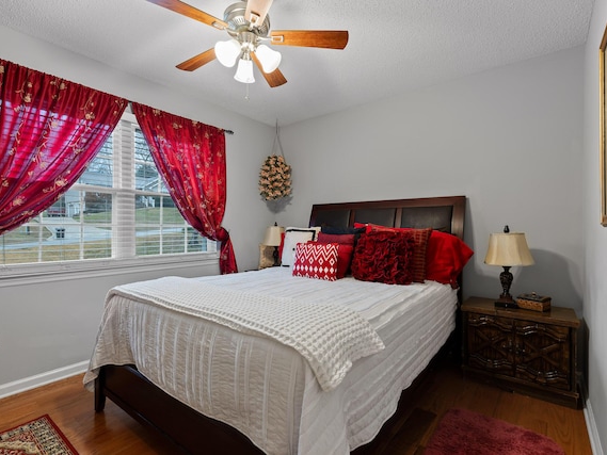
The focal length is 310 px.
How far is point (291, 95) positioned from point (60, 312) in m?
2.94

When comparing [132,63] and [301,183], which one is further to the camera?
[301,183]

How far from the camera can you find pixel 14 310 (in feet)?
7.52

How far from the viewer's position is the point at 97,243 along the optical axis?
2781 mm

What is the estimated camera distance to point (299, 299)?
1830 mm

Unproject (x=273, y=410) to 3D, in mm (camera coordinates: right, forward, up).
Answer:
(-107, 1130, -659)

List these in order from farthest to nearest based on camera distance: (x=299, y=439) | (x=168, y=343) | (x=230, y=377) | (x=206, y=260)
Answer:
(x=206, y=260) → (x=168, y=343) → (x=230, y=377) → (x=299, y=439)

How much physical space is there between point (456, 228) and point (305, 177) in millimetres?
2003

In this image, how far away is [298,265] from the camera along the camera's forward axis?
2.80 metres

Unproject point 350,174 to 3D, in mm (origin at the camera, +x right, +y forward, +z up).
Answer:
(560, 3763, 637)

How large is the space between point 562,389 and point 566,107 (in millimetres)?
2131

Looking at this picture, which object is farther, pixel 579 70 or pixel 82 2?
pixel 579 70

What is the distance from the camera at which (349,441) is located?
125cm

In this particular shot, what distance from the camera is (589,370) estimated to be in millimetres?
2094

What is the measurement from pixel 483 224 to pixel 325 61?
203 cm

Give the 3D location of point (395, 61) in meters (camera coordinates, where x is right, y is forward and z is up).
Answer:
(0.79, 2.73, 1.44)

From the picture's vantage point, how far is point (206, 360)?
1.37 metres

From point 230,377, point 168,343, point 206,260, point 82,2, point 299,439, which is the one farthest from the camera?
point 206,260

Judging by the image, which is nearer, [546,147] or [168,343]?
[168,343]

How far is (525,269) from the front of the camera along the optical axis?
8.78ft

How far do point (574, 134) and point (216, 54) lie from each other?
2770 millimetres

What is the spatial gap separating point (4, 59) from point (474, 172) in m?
3.87

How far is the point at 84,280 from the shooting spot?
2.67 m
